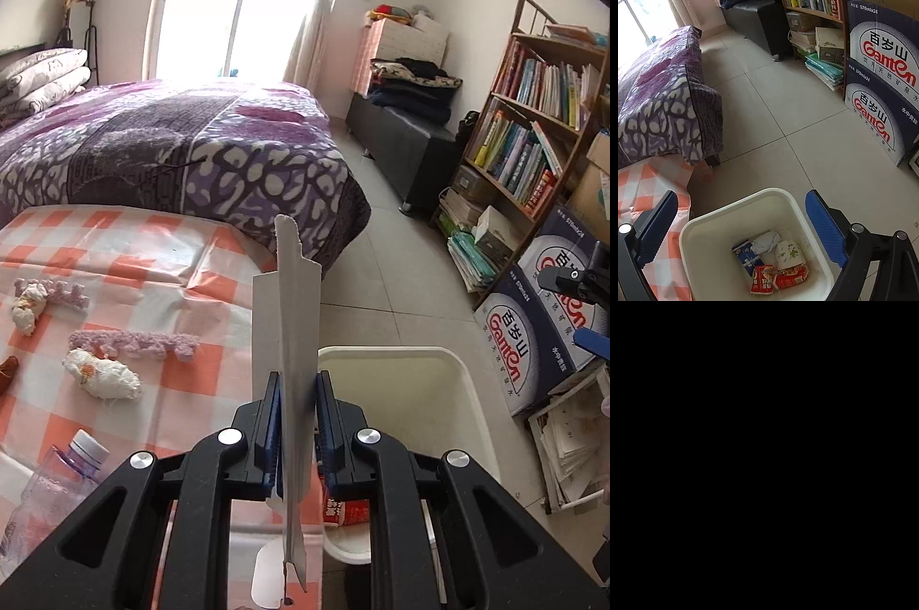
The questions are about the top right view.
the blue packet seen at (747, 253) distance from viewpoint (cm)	42.6
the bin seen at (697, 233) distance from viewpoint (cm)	29.5
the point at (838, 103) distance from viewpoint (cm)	73.7
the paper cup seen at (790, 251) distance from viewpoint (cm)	41.6
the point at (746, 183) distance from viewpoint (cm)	60.6
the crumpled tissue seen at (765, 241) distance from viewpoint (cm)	42.7
